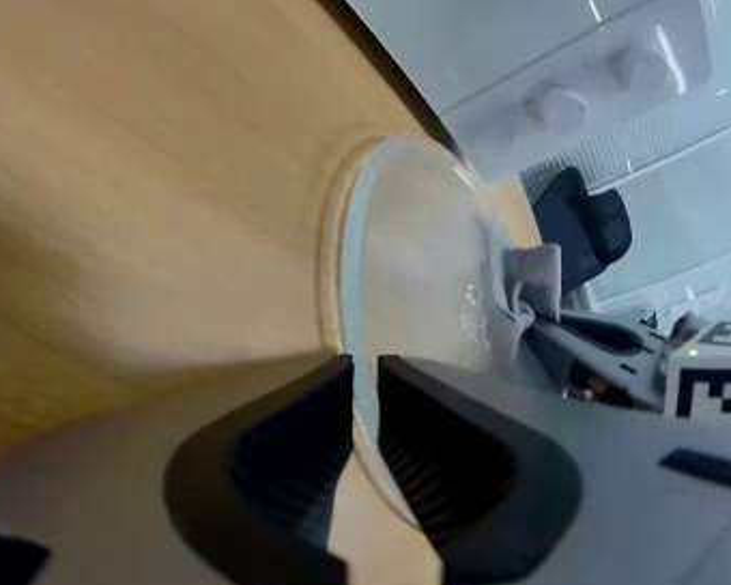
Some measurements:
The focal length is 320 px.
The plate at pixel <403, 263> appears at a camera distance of 15.8 cm.
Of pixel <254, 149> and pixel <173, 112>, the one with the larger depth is pixel <254, 149>.
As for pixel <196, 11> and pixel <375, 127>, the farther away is pixel <375, 127>.
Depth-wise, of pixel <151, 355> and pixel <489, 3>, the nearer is pixel <151, 355>.
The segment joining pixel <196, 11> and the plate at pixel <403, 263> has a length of 15.2 cm.
